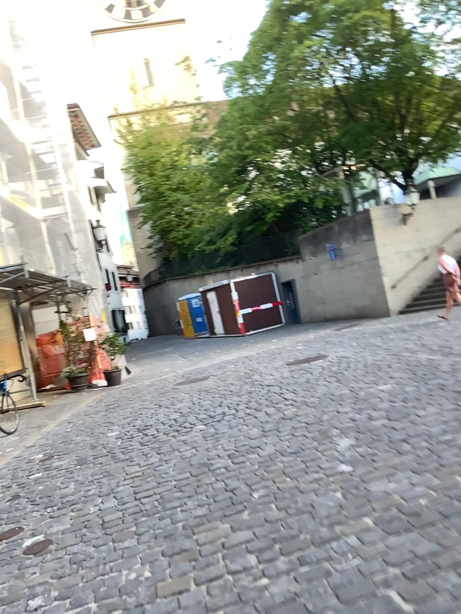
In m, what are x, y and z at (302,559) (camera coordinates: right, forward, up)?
(0.35, 2.45, -1.25)

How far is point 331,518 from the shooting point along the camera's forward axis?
2801mm

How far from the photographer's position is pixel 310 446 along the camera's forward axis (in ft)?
13.5

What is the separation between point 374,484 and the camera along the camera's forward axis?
3117mm

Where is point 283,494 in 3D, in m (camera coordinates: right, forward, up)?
(0.35, 3.27, -1.25)

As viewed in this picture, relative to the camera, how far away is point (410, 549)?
2340mm

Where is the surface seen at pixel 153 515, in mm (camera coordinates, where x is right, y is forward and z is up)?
(-505, 3398, -1439)

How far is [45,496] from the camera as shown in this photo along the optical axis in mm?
4273

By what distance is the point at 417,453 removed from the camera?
3469 millimetres

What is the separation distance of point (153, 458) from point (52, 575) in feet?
6.06

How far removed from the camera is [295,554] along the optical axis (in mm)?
2514

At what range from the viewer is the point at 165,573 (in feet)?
8.63

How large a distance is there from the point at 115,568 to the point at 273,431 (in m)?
2.22

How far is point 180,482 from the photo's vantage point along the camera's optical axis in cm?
392
